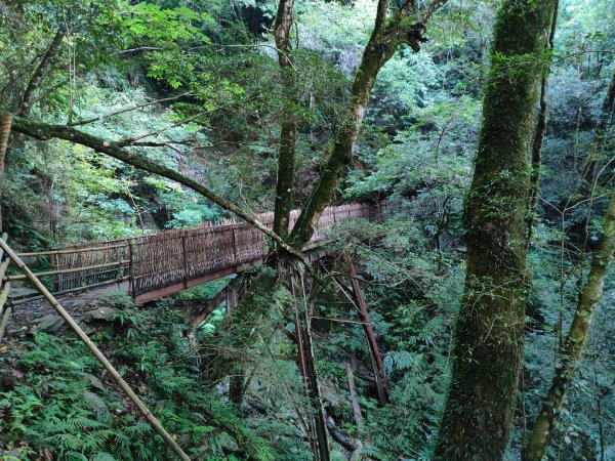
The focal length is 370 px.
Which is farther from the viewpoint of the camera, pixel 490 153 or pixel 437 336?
pixel 437 336

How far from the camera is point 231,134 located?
7.35 meters

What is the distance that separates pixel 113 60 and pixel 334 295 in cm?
877

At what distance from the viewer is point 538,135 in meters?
4.98

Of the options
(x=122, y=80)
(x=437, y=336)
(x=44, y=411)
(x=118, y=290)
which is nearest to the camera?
(x=44, y=411)

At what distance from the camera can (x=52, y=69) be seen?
596cm

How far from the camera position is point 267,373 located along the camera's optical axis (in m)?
4.37

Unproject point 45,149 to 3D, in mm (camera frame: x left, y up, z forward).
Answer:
(5479, 1705, 7750)

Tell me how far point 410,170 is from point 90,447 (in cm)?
926

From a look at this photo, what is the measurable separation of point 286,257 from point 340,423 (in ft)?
14.1

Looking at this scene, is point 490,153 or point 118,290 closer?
point 490,153

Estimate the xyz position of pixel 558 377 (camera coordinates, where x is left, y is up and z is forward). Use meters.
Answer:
(-2.63, -1.54, 3.89)

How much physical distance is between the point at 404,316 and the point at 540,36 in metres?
7.09

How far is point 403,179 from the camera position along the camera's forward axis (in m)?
10.7

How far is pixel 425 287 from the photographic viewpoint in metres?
6.26

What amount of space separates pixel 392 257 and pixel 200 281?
3.87 metres

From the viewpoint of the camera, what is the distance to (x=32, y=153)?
26.5 feet

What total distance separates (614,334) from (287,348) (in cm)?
468

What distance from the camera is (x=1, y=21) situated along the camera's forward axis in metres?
5.26

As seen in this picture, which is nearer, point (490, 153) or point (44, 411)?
point (44, 411)

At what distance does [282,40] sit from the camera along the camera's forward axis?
5730mm

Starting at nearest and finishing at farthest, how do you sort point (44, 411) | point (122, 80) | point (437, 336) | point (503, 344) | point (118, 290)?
1. point (44, 411)
2. point (503, 344)
3. point (118, 290)
4. point (437, 336)
5. point (122, 80)

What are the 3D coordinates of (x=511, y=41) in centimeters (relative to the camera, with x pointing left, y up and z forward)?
(-256, 237, 464)
